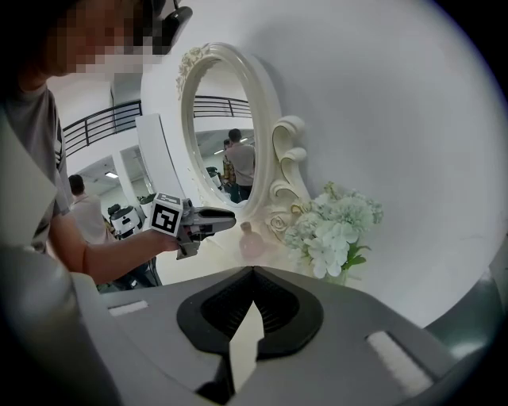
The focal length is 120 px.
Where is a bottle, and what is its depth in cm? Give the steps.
Location: (248, 243)
Opposite edges: (239, 247), (259, 234)
Size in the image = sqrt((259 - 239)**2 + (247 - 234)**2) = 24 px
True size ~ 7.4 cm
Distance = focal length * true size / size in the image = 120 * 7.4 / 24 = 37.0 cm
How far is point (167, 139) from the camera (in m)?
0.95
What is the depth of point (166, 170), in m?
1.03
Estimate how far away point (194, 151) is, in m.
0.55
